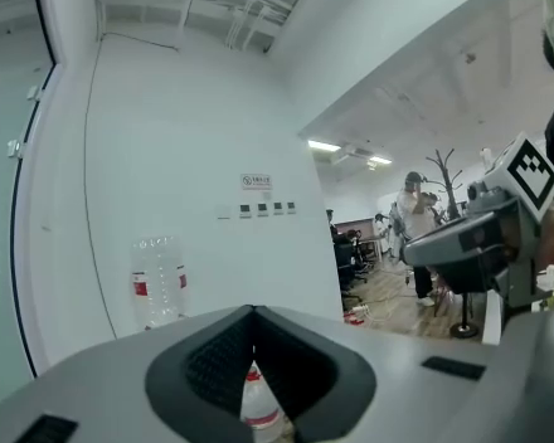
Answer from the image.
Prompt: Is the spot at x=200, y=98 farther from the camera than the bottle at x=158, y=282?
Response: Yes.

Prompt: Checking: how far is the spot at x=272, y=112 from my camera right now? Measure in metres. Reply in plain English.
Response: The range from the camera to the spot at x=272, y=112 is 1.63 m.

Prompt: Tell me the distance from the viewpoint to the spot at x=188, y=139. Measure in metres. Reply in plain English.
Response: As far as I can tell, the spot at x=188, y=139 is 1.11 m from the camera.

